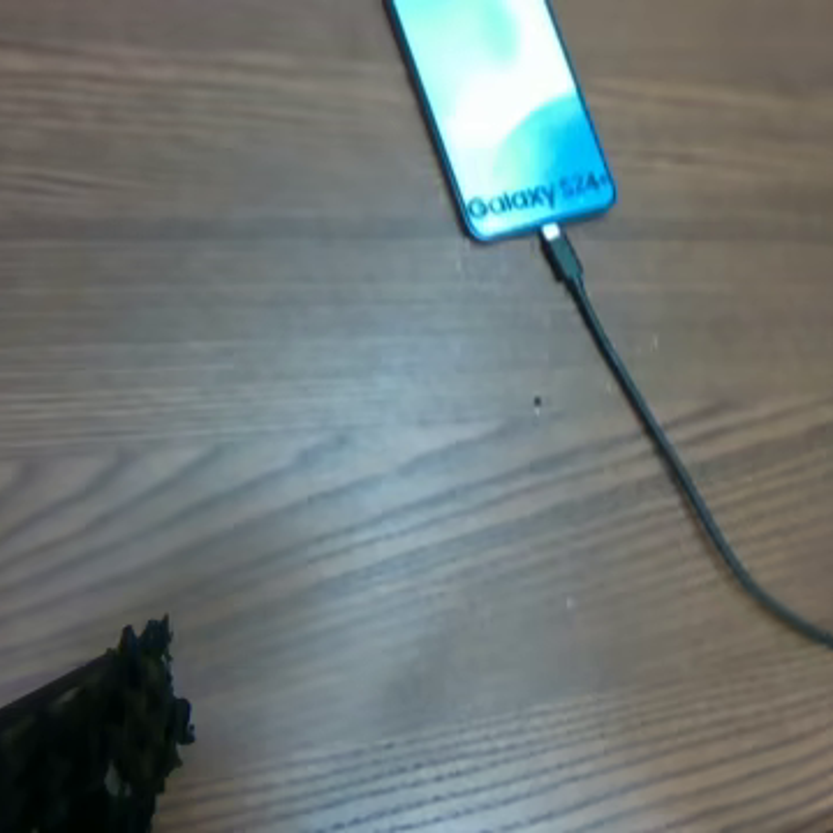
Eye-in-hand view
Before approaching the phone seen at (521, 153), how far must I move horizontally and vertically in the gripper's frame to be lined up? left: 0.4 centimeters, then up: 3.0 centimeters
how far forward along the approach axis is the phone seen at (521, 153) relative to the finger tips approximately 28.4 centimeters
